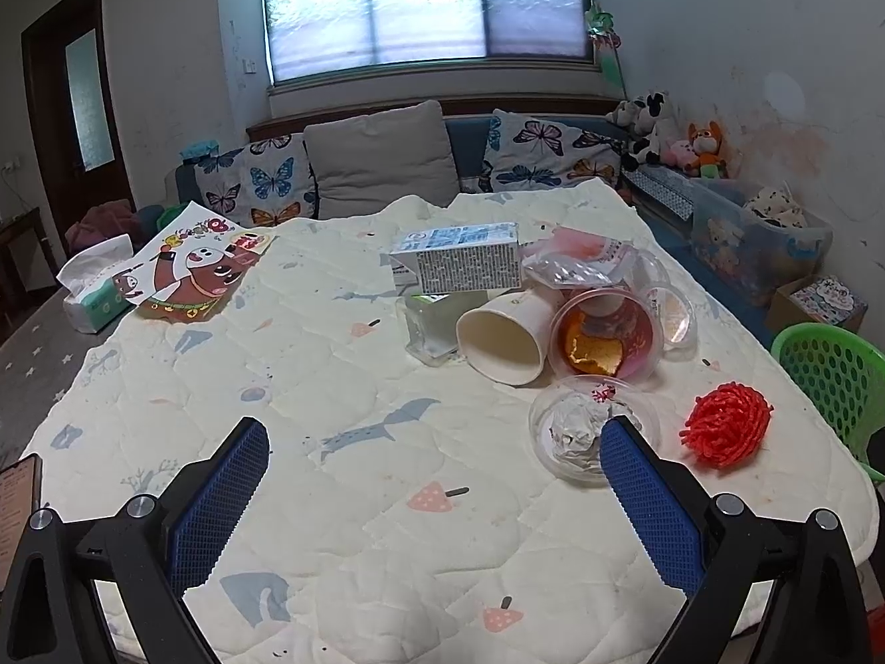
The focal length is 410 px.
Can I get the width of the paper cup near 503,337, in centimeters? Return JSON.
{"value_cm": 7}

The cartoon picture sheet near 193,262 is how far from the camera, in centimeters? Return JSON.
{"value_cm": 53}

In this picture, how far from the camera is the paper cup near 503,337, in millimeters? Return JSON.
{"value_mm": 316}

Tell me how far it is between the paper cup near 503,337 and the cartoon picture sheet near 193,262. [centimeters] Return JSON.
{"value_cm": 47}

